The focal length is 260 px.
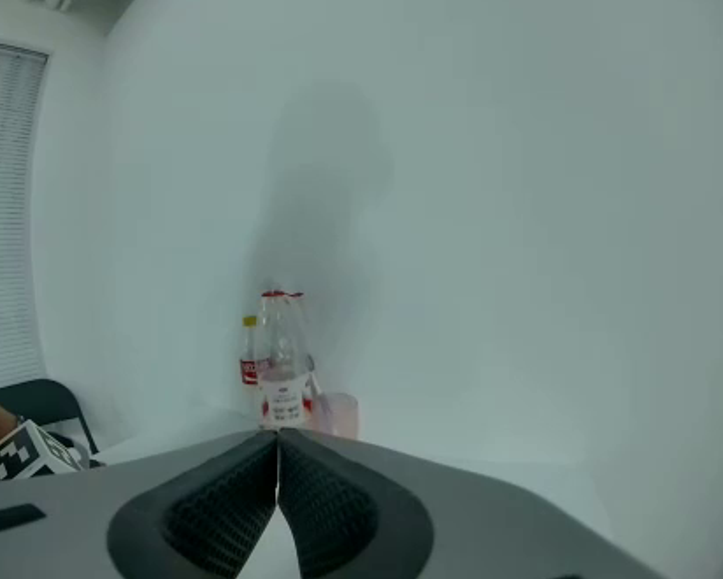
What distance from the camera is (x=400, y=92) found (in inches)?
14.52

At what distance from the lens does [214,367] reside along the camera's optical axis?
0.523m

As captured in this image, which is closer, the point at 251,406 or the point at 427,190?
the point at 427,190

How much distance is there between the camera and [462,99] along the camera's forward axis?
1.139 ft

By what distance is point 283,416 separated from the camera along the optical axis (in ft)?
1.269

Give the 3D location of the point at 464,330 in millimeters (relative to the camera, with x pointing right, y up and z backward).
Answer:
(146, -56, -380)

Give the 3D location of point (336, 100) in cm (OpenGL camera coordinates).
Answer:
(-2.6, 31.5, -39.7)

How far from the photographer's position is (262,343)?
447 mm

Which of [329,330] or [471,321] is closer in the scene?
[471,321]

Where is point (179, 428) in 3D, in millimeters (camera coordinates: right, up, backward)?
(-380, -313, -442)

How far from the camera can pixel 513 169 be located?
1.124ft

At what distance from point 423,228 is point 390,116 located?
0.179 meters

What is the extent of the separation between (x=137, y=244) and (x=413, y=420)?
2.545ft

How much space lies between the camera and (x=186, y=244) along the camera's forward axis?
50.9 centimetres

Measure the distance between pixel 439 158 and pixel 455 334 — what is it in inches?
9.65

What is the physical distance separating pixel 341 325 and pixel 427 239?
18.5 centimetres

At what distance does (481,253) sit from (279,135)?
0.385m

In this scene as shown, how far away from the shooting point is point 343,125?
39.9cm

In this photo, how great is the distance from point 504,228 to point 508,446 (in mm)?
314

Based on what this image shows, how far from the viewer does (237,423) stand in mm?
489

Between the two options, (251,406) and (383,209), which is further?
(251,406)
